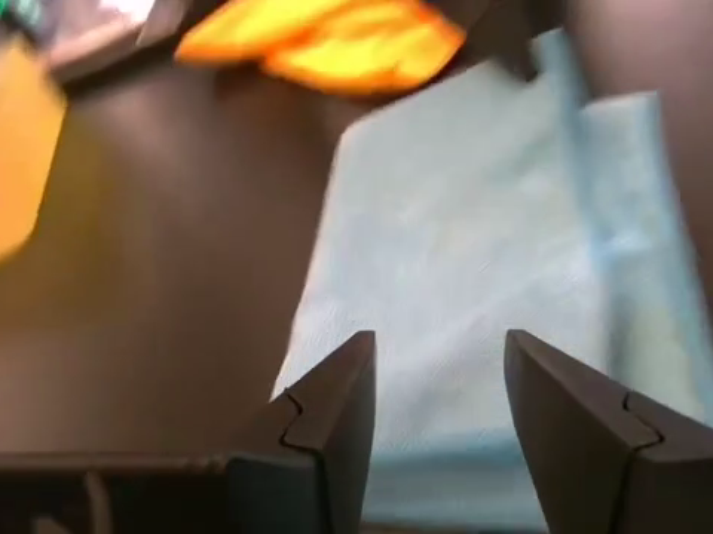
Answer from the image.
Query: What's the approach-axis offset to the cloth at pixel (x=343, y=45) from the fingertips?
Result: approximately 11.8 inches
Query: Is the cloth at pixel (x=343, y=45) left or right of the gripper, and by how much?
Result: left 2.1 inches
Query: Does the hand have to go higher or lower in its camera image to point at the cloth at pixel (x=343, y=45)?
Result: up
